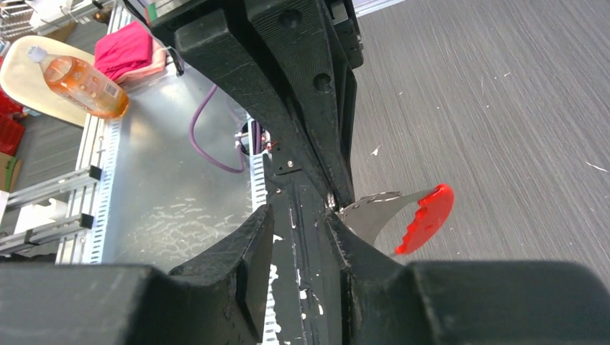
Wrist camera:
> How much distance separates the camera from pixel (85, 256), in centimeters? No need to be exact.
around 63 cm
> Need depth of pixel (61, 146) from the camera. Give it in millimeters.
around 2086 mm
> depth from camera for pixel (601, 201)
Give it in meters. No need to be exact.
around 0.40 m
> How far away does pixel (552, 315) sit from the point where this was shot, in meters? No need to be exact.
around 0.03 m
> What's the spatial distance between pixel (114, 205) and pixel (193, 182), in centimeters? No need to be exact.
around 20 cm
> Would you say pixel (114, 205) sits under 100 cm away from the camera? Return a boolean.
true
